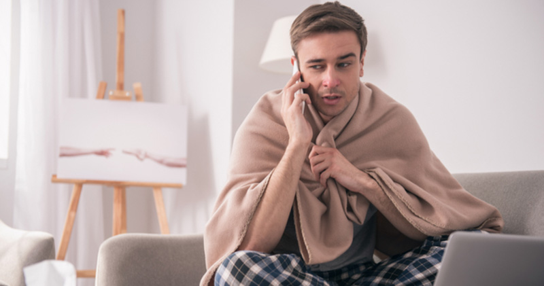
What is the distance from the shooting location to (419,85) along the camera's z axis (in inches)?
86.0

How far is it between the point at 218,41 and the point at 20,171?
1453mm

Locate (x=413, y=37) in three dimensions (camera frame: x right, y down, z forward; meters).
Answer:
(0.60, -0.45, 2.22)

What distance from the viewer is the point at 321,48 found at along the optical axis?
1.43m

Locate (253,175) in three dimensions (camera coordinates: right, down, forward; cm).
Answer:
(-5, 9, 141)

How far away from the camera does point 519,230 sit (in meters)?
1.38

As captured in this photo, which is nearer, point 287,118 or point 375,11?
point 287,118

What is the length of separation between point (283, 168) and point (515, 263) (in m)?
0.64

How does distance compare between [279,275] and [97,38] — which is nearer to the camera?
[279,275]

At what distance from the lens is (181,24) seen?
3.54m

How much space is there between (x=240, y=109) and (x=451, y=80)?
123cm

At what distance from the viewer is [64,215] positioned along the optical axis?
3305 mm

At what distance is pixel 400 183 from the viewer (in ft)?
4.58

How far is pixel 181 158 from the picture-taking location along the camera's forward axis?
9.71 ft

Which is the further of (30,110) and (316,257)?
(30,110)

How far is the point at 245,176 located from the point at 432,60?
3.60 ft

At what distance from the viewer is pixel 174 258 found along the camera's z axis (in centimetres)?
172

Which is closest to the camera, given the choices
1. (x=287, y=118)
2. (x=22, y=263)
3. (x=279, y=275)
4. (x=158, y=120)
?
(x=279, y=275)

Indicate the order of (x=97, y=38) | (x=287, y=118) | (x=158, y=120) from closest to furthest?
(x=287, y=118)
(x=158, y=120)
(x=97, y=38)

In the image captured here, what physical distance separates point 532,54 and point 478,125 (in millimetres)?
319

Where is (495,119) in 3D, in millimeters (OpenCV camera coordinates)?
(793, -85, 1859)

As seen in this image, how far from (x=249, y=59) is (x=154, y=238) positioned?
4.88 feet

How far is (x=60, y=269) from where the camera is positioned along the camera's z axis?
6.90 feet
